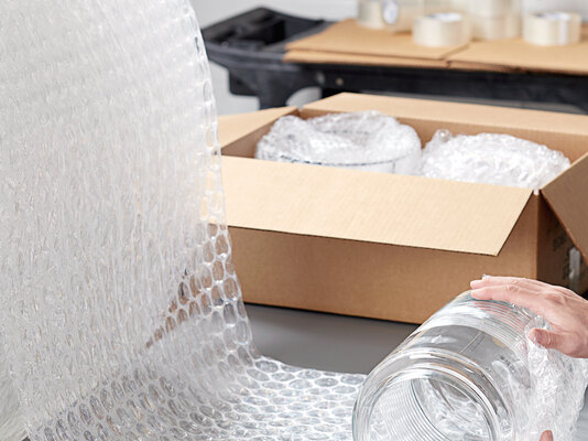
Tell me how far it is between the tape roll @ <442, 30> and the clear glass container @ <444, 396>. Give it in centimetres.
138.4 centimetres
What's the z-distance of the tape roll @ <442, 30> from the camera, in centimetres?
320.7 centimetres
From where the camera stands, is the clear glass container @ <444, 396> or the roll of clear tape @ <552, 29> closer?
the clear glass container
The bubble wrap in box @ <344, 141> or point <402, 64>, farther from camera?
point <402, 64>
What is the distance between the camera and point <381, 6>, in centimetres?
338.4 centimetres
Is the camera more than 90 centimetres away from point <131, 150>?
yes
